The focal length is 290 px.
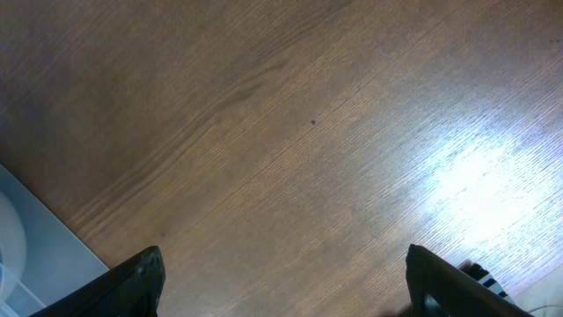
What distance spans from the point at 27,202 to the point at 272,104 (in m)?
0.321

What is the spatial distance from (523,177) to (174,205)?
0.398 metres

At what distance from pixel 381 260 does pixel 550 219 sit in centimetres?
19.2

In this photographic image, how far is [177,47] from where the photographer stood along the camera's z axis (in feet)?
1.044

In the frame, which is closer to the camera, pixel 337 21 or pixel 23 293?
pixel 337 21

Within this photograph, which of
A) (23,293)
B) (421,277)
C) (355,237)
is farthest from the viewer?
(23,293)

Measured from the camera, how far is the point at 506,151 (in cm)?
31.2

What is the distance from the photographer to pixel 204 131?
1.071 ft

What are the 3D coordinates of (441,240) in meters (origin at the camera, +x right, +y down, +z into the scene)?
(0.187, 0.096, 0.326)

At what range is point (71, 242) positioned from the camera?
0.348m

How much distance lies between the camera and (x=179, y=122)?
0.327 metres

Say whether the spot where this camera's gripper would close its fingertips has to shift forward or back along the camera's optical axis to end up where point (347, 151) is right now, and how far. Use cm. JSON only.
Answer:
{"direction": "forward", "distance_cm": 22.6}

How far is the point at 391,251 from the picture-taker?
0.331 metres

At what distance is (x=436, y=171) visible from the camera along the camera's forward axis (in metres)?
0.318

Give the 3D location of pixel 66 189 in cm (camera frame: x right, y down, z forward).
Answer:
(-25.7, 3.9, 34.2)

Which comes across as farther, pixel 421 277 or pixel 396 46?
pixel 396 46

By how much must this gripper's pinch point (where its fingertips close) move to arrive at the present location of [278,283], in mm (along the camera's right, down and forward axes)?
(0, 116, 247)

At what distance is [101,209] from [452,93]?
0.426 m

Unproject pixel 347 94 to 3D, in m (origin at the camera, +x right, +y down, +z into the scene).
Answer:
(0.076, -0.069, 0.314)

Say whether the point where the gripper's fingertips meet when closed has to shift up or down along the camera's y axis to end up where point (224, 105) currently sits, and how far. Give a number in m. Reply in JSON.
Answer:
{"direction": "up", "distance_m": 0.094}

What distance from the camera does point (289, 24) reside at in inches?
12.19

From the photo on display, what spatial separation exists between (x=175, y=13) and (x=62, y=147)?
0.680 feet

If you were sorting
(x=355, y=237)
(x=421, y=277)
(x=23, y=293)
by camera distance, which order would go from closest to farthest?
1. (x=421, y=277)
2. (x=355, y=237)
3. (x=23, y=293)

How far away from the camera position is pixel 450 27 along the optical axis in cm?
30.2

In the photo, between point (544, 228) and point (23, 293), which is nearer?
point (544, 228)

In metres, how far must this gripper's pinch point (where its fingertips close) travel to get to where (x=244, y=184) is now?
0.239

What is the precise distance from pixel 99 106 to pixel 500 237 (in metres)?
0.485
